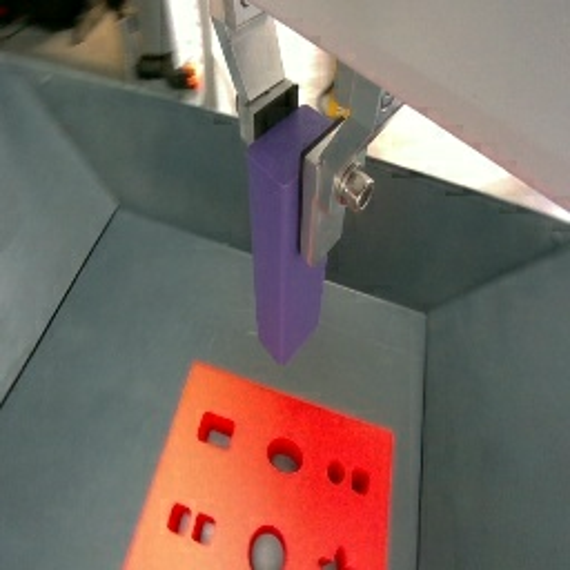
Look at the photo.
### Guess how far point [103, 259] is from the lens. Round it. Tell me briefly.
It's about 20 in away.

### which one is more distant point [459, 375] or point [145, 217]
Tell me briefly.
Point [145, 217] is the farther one.

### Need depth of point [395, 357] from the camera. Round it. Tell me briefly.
Maybe 18 in.

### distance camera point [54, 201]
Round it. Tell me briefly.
It's 19 in away.

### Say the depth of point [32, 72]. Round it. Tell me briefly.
Its depth is about 18 in.

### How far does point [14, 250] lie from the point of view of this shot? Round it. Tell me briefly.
Depth: 17 in.

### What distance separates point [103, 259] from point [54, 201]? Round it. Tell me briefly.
About 3 in.

